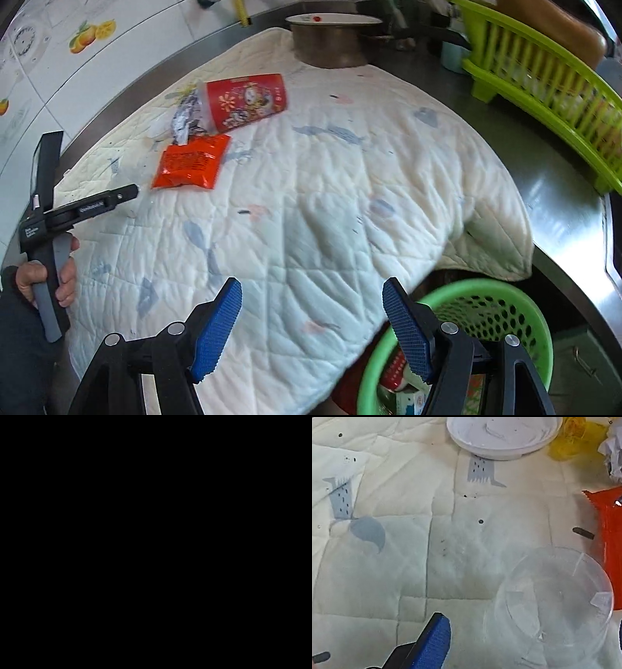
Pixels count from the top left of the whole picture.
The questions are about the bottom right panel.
dist the surface at (434,582) to the surface at (321,420)? Give it in centimetres.
13.6

What's the distance to the surface at (482,581) from the camera position? Give it in centimetres.
16.3

the depth at the surface at (419,488)? Give it in centimetres.
20.5

distance the surface at (482,581) and the surface at (398,541)
Give it in centimetres.
6.2

